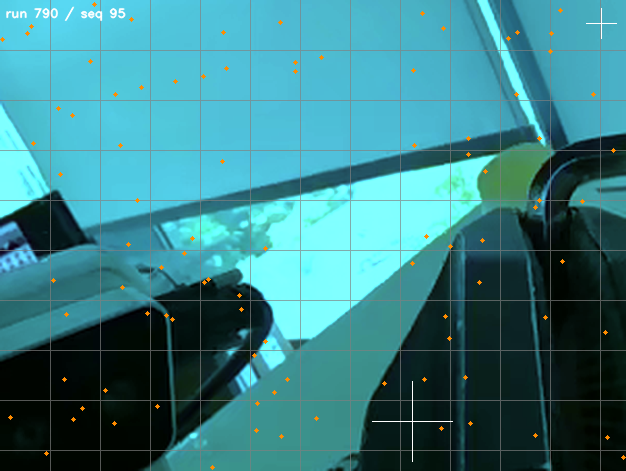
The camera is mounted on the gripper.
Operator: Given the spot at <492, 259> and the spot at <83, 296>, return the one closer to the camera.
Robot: the spot at <492, 259>
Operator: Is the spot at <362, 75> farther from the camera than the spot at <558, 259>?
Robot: yes
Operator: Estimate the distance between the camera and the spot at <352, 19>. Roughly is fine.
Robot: approximately 104 cm
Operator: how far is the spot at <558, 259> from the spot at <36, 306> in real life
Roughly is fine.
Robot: approximately 11 cm
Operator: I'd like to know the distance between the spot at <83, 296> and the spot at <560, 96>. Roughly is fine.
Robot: approximately 82 cm
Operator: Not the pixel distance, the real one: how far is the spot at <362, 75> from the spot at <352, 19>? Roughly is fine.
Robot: approximately 8 cm
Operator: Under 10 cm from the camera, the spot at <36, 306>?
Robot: no
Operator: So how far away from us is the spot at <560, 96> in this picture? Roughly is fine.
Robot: approximately 90 cm
